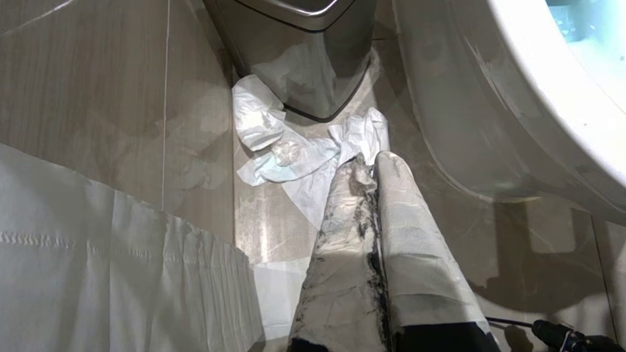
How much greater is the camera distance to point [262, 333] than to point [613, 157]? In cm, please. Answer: ~36.6cm
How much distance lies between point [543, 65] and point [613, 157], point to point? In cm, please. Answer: ~8.3cm
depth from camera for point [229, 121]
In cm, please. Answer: ~73.3cm
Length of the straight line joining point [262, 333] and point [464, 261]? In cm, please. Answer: ~34.5cm
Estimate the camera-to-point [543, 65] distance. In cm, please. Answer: ~30.0cm
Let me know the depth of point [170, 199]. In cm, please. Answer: ~45.1cm
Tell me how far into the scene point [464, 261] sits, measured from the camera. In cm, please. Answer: ~65.3cm
